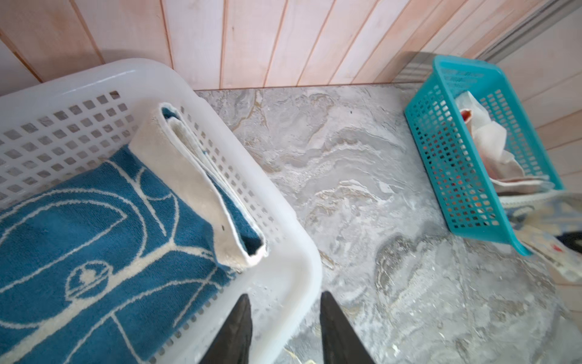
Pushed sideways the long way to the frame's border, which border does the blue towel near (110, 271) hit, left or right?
right

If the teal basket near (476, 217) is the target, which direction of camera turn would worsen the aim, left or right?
left

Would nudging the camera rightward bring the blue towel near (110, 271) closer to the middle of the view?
no

